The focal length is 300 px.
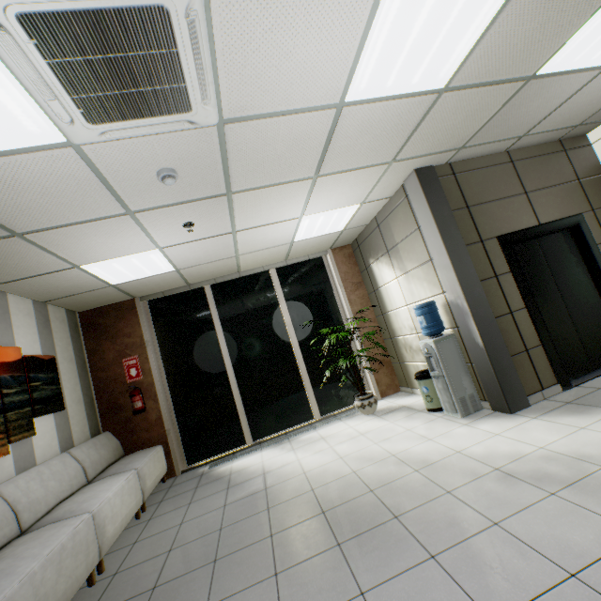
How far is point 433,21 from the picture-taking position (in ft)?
6.52

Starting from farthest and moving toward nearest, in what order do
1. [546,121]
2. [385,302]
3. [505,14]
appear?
1. [385,302]
2. [546,121]
3. [505,14]

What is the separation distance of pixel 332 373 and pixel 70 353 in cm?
467

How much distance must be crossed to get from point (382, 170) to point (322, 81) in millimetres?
1823

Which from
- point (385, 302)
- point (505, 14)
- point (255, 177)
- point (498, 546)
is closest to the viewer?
point (498, 546)

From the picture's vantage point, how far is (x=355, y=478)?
3.22m

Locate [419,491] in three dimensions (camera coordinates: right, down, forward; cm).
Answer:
(104, 168, 264)

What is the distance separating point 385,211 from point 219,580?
16.2ft

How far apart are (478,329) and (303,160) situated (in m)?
2.88

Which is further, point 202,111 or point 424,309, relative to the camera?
point 424,309

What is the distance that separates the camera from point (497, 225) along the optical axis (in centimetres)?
409

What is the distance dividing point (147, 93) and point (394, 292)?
458cm

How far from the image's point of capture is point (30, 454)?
11.7 ft

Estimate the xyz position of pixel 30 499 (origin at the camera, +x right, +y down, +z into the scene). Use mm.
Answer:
(-2762, 2032, 3074)

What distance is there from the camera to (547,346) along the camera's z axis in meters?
3.82

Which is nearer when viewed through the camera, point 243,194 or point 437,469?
point 437,469

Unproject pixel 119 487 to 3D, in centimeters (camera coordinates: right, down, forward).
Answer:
(-214, 222, 356)

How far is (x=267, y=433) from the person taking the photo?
5.80 m

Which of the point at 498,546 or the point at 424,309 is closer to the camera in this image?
the point at 498,546

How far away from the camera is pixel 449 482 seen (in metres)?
2.64

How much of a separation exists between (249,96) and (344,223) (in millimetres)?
3293

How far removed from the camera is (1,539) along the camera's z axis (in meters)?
2.63

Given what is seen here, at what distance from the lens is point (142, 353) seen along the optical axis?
555 centimetres
